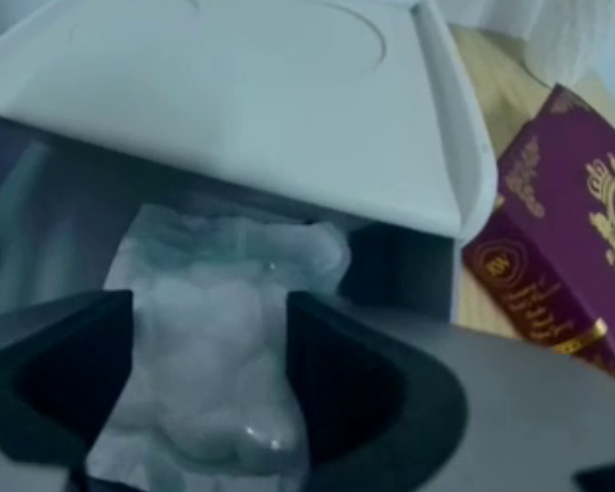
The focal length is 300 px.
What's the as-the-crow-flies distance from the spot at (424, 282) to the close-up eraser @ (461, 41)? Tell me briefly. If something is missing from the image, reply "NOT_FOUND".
NOT_FOUND
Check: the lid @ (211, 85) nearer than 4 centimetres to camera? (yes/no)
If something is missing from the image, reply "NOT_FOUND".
No.
